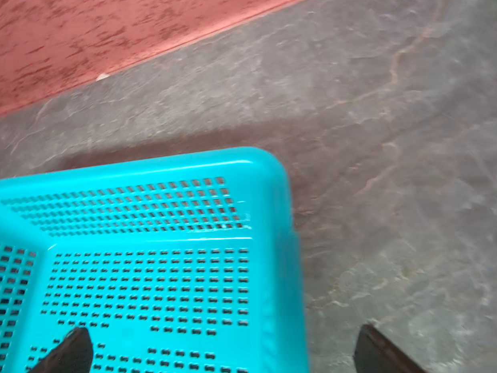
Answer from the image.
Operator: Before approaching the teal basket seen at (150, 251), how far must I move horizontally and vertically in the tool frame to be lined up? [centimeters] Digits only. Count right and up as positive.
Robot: [-8.2, -11.0]
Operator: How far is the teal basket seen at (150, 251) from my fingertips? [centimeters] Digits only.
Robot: 23.4
